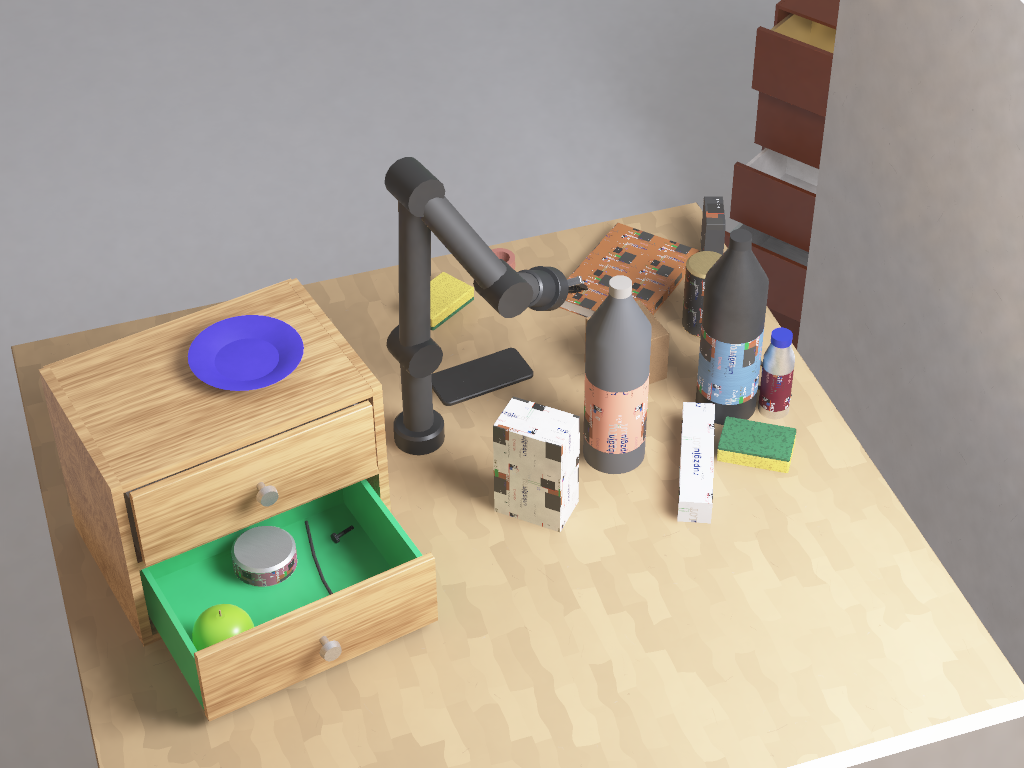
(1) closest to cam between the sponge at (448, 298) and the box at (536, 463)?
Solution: box
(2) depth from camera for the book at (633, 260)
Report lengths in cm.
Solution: 300
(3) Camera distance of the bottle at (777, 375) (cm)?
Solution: 269
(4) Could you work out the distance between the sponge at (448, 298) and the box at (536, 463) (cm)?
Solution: 49
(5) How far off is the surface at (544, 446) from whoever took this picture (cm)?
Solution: 249
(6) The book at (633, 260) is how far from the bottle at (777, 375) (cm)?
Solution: 40
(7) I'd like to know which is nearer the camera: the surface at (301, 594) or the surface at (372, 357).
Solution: surface at (301, 594)
